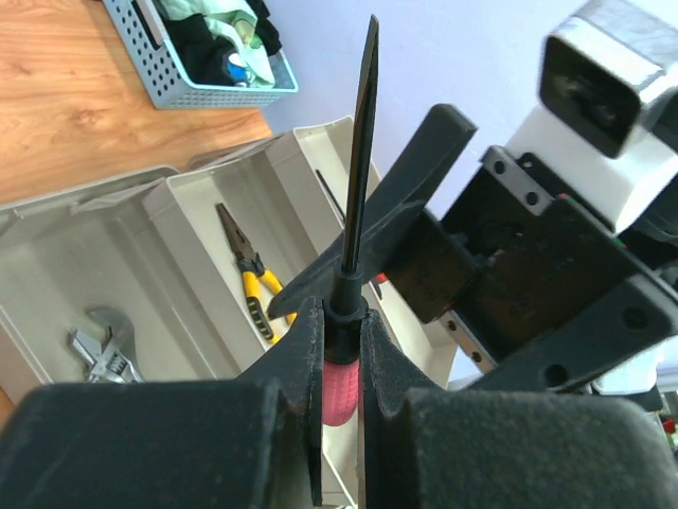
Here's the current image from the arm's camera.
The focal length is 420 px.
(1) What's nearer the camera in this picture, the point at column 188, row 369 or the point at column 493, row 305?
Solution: the point at column 493, row 305
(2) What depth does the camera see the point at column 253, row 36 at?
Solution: 0.676 m
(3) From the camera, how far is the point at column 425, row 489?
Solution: 0.034 m
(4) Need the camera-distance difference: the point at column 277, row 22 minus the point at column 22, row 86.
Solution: 0.334 m
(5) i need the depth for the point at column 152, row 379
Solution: 0.456 m
